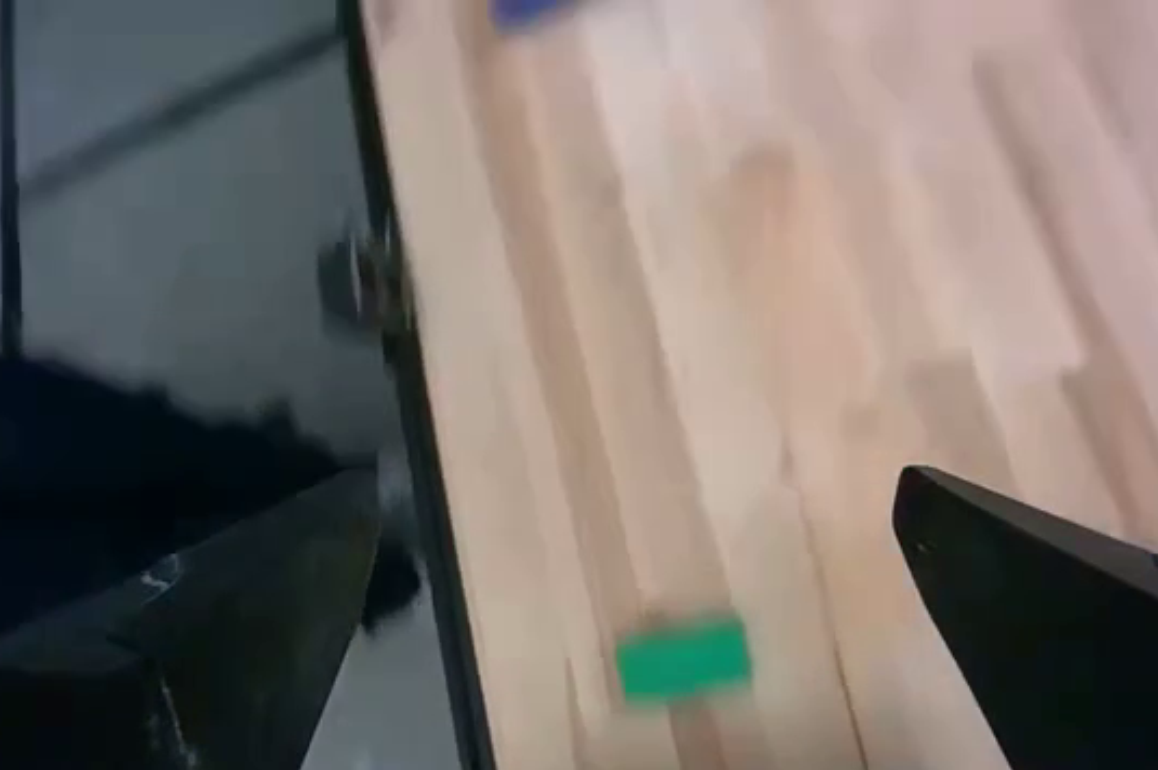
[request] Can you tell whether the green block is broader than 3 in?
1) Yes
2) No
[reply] 2) No
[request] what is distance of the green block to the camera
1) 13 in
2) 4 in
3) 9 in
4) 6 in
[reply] 1) 13 in
